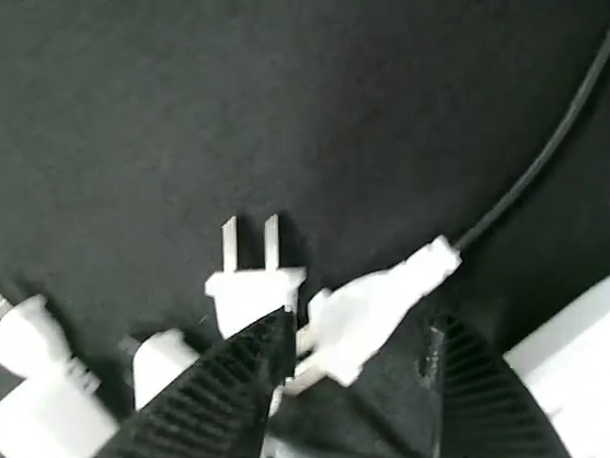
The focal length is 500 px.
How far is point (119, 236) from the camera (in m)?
0.15
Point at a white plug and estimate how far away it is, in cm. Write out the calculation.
Location: (353, 320)
Endpoints: (337, 290), (389, 337)
Size in pixels = √((389 − 337)² + (337 − 290)²) = 70 px
True size ≈ 1.8 cm
Depth = focal length × true size ÷ size in pixels = 500 × 1.8 ÷ 70 = 12.9 cm
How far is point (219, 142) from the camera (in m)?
0.13
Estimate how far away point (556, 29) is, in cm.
10.0
